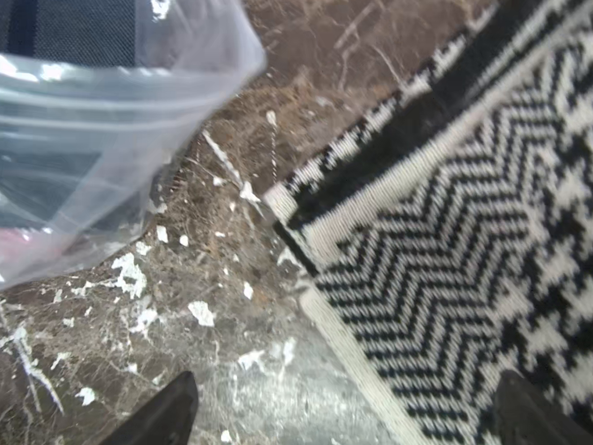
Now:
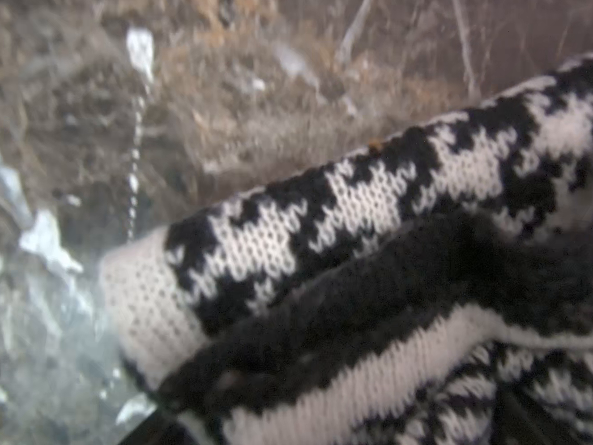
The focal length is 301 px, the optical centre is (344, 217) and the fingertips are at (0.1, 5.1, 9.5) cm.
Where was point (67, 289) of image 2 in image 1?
[255, 208]
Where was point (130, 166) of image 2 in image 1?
[272, 157]
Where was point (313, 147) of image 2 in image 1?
[335, 127]
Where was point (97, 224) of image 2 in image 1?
[263, 182]
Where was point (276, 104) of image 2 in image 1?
[318, 117]
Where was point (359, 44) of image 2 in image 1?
[346, 84]
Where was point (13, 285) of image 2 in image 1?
[238, 212]
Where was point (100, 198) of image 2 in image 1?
[263, 172]
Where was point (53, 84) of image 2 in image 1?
[246, 138]
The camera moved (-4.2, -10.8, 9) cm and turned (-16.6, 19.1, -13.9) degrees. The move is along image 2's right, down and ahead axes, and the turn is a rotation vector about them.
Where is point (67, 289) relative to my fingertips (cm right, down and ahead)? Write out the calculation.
In image 1: (255, 208)
Lens distortion: small
With the camera's turn undone = (255, 208) rotated by (16.6, -19.1, 13.9) degrees = (136, 65)
Disparity in y = 65 - 289 = -224 px
Pixels from centre = 65 - 217 = -152 px
Depth = (focal length × move down - pixels from centre × move ahead) / disparity = (301 × (-10.8) - (-152) × 9) / (-224) = (-3250.8 - (-1368)) / (-224) = -1882.8 / (-224) = 8.4 cm
Right of the camera = (x - centre x) × depth / focal length = (67 - 344) × 8.4 / 301 = -7.7 cm
Down from the camera = (y - centre y) × depth / focal length = (289 - 217) × 8.4 / 301 = 2.0 cm
Offset = (right, down, depth) - fingertips = (-7.7, 2.0, 8.4) - (0.1, 5.1, 9.5) = (-7.8, -3.1, -1.1) cm
Between the fingers? no
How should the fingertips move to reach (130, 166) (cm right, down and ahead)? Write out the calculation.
In image 1: (272, 157)
Lens distortion: small
With the camera's turn undone = (272, 157) rotated by (16.6, -19.1, 13.9) degrees = (169, 4)
Disparity in y = 4 - 166 = -162 px
Pixels from centre = 4 - 217 = -213 px
Depth = (focal length × move down - pixels from centre × move ahead) / disparity = (301 × (-10.8) - (-213) × 9) / (-162) = (-3250.8 - (-1917)) / (-162) = -1333.8 / (-162) = 8.2 cm
Right of the camera = (x - centre x) × depth / focal length = (130 - 344) × 8.2 / 301 = -5.8 cm
Down from the camera = (y - centre y) × depth / focal length = (166 - 217) × 8.2 / 301 = -1.4 cm
Offset = (right, down, depth) - fingertips = (-5.8, -1.4, 8.2) - (0.1, 5.1, 9.5) = (-5.9, -6.5, -1.3) cm
Between the fingers? no
